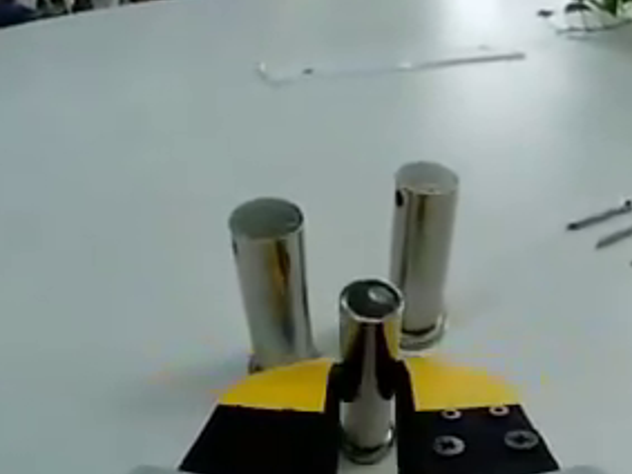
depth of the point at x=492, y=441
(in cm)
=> I'd say 7.6 cm.
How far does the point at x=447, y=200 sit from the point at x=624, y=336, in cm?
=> It's about 10.1 cm.
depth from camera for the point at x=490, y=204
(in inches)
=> Looks like 9.4 in.
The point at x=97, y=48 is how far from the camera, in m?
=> Around 0.530 m.
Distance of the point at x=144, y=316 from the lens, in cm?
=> That's 18.1 cm.
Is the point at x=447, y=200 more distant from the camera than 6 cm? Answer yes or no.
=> yes
